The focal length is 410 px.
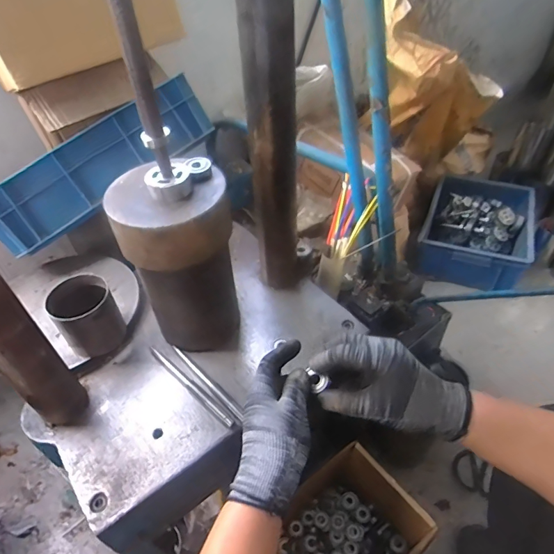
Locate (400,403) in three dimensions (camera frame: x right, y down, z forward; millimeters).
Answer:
(122, 126, 414)

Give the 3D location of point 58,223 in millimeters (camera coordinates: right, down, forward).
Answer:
(-385, -93, 710)

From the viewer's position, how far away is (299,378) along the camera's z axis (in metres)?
0.44

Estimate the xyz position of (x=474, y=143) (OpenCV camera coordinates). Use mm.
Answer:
(646, -437, 1402)

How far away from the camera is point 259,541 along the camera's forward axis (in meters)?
0.35

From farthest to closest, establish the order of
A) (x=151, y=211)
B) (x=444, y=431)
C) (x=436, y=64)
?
(x=436, y=64), (x=151, y=211), (x=444, y=431)

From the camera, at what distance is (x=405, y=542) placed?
2.456ft

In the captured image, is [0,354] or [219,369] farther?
[219,369]

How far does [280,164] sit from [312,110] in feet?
2.40

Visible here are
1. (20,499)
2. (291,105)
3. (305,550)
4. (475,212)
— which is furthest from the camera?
(475,212)

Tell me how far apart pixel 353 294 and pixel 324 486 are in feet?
1.29

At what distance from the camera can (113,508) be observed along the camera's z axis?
47.3cm

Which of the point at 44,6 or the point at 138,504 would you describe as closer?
the point at 138,504

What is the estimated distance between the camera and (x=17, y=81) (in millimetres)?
630

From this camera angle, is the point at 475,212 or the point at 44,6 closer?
the point at 44,6

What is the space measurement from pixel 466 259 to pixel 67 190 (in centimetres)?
103.5

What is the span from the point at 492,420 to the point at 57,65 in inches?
30.98

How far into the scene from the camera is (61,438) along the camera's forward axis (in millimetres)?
535

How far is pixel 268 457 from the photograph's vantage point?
1.253 ft

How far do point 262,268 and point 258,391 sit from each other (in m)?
0.33

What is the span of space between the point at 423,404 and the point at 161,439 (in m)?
0.33

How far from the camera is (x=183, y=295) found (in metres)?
0.57

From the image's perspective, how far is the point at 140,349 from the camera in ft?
2.09
